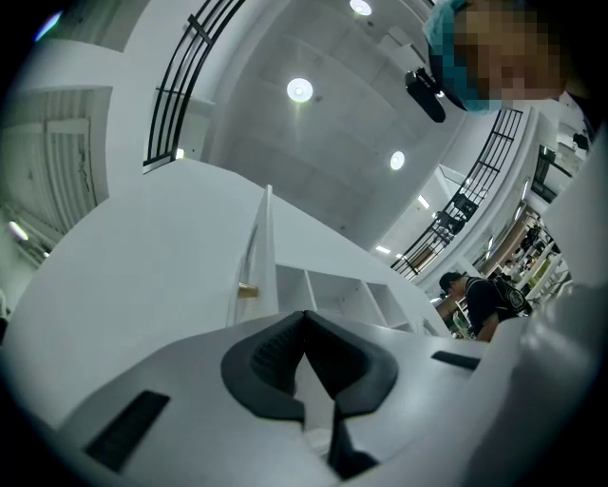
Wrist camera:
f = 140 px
**Question:** The point at x=359, y=113 is it farther from camera than the point at x=408, y=218?
**Answer:** no

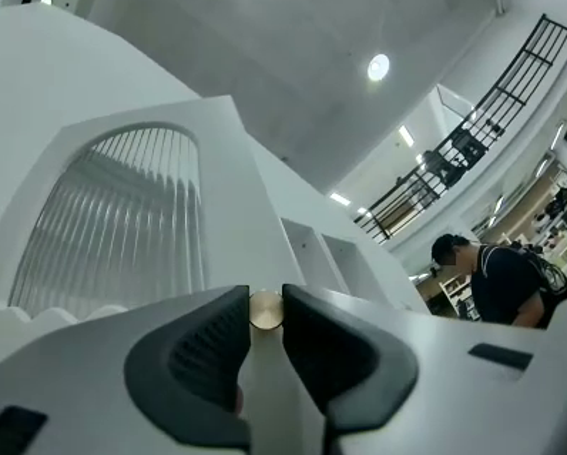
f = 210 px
**Question:** The point at x=455, y=227 is it farther from camera than the point at x=342, y=181?
**Answer:** no

